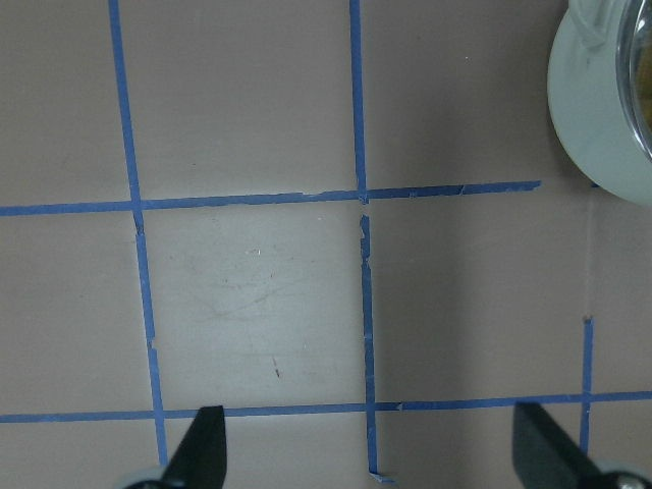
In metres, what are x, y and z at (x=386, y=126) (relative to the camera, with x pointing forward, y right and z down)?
(0.488, 0.058, -0.121)

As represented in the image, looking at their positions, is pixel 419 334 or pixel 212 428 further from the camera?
pixel 419 334

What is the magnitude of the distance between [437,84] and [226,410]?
42.7 centimetres

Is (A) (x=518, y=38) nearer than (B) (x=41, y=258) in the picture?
Yes

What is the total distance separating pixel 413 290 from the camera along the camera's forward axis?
516mm

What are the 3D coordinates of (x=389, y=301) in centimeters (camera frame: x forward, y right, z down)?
(51.8, 6.5, 6.3)

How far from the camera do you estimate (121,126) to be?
0.493 metres

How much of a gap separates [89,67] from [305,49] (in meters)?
0.223

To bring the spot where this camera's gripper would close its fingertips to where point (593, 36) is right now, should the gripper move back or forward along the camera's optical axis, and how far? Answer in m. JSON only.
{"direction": "forward", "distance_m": 0.205}

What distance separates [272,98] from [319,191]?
107mm

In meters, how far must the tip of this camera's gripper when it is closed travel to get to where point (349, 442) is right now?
0.424

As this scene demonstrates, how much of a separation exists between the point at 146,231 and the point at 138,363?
6.00 inches

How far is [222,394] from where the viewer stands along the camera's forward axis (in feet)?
1.774

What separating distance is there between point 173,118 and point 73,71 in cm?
11.2

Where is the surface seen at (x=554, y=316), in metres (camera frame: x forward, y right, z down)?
(0.517, 0.246, 0.080)

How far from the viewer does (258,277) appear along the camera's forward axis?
0.517m

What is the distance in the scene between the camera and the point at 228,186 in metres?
0.502

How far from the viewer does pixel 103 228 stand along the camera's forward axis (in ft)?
1.677

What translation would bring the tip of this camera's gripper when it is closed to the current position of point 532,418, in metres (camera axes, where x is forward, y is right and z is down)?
(-0.027, 0.045, -0.009)

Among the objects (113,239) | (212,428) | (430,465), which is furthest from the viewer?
(430,465)

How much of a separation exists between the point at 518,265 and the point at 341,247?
191 millimetres

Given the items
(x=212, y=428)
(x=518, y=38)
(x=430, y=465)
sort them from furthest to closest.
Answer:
(x=430, y=465), (x=518, y=38), (x=212, y=428)

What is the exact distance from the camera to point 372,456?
549 millimetres

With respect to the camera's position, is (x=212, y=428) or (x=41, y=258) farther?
(x=41, y=258)

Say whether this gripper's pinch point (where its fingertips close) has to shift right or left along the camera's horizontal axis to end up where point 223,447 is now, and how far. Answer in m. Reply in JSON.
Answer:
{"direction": "left", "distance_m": 0.045}

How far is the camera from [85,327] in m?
0.530

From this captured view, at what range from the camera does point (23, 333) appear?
0.532 meters
